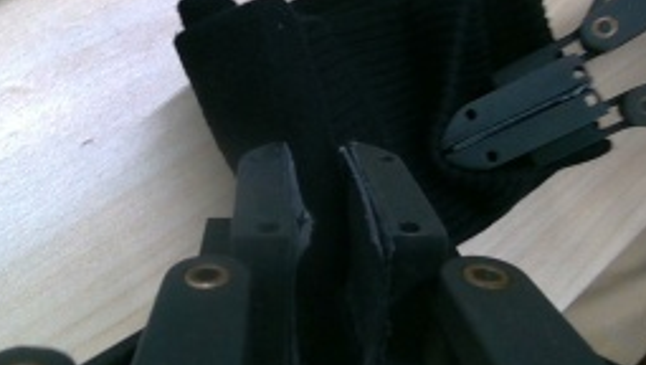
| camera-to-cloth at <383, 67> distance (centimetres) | 14.4 |
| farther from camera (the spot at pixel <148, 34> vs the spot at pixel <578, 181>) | spot at pixel <578, 181> |
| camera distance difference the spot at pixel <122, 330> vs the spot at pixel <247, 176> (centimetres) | 4.9 |
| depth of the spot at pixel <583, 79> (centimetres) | 13.9 |
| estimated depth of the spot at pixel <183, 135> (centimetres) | 15.0 |
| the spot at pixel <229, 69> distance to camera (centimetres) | 9.4 |
